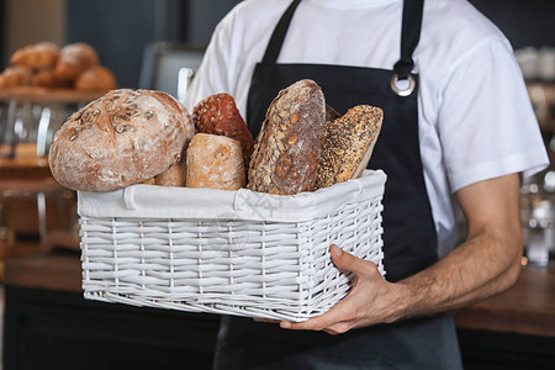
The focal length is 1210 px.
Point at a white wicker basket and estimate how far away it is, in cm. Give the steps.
Location: (228, 247)
Opposite edges: (83, 252), (381, 242)
Size in pixels = √((381 − 83)² + (252 − 242)²) = 298 px
True size ≈ 39.4 cm
Distance = focal length × true size ÷ size in pixels = 1210 × 39.4 ÷ 298 = 160.0 cm
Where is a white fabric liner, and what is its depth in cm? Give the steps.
Location: (228, 202)
Opposite edges: (78, 207), (381, 193)
Size in pixels = √((381 − 78)² + (207 − 193)²) = 303 px
True size ≈ 39.2 cm
Distance = focal length × true size ÷ size in pixels = 1210 × 39.2 ÷ 303 = 156.5 cm
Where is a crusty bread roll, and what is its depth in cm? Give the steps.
Location: (120, 141)
Opposite edges: (51, 167), (188, 115)
Size in pixels = √((188 − 51)² + (167 − 115)²) = 147 px
True size ≈ 19.5 cm
Distance = focal length × true size ÷ size in pixels = 1210 × 19.5 ÷ 147 = 160.5 cm
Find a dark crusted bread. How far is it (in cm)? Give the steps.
Location: (290, 141)
Opposite edges: (273, 193), (310, 80)
Size in pixels = √((310 − 273)² + (193 − 80)²) = 119 px
True size ≈ 15.7 cm
Distance = focal length × true size ÷ size in pixels = 1210 × 15.7 ÷ 119 = 159.6 cm
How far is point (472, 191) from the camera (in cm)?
196.3
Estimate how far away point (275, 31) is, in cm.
215.9
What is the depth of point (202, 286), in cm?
161.0
